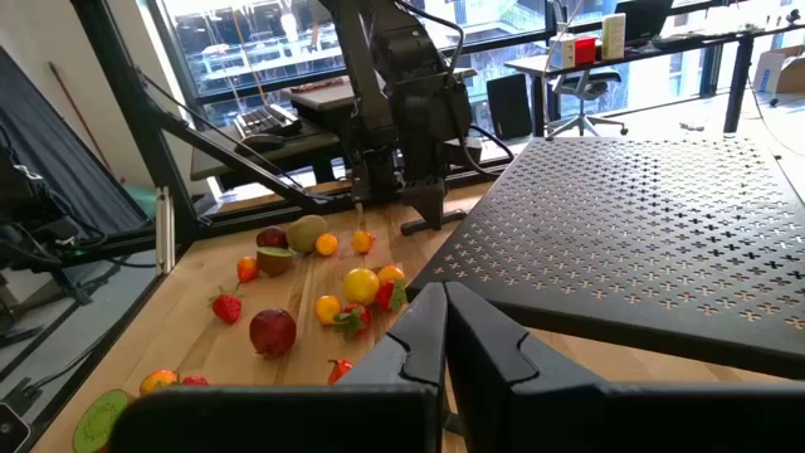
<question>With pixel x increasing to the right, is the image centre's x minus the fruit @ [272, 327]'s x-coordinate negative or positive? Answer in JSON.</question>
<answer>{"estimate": "positive"}</answer>
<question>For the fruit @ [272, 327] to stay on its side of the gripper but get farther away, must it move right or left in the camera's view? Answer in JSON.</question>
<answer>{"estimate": "left"}</answer>
